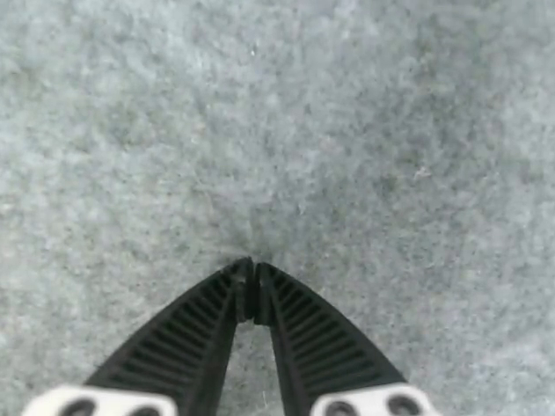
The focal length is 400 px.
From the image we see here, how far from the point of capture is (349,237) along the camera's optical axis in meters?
0.12

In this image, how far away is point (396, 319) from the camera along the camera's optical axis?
0.431 ft

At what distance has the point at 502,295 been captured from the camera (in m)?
0.13

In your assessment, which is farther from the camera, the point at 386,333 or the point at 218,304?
the point at 386,333

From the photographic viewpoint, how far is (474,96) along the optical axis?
119 millimetres

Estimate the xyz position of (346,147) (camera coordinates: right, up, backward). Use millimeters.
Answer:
(20, 18, -118)

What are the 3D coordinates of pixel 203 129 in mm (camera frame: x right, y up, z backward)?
(-21, 22, -112)

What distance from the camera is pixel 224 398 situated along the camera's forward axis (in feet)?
0.42

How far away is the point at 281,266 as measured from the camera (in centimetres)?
12.3

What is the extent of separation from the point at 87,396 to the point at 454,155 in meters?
0.11

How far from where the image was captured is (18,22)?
10.2cm

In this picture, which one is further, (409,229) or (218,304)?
(409,229)

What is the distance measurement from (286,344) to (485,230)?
3.04 inches

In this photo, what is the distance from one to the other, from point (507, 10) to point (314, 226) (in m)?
0.08

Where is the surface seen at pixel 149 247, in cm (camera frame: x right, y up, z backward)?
(-3.8, -1.2, -11.7)

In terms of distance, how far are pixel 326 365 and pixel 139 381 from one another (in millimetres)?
38

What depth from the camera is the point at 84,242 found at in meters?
0.11

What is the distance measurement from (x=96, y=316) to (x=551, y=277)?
0.473ft

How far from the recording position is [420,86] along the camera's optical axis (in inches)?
4.61

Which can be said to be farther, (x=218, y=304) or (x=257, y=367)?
(x=257, y=367)

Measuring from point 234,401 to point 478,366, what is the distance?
8.2 centimetres
